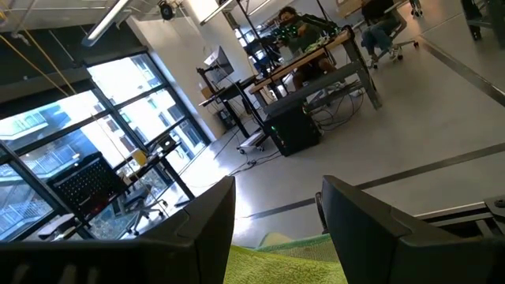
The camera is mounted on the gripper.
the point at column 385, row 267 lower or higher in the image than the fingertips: lower
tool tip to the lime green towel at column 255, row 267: 112mm
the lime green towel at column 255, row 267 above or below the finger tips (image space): below
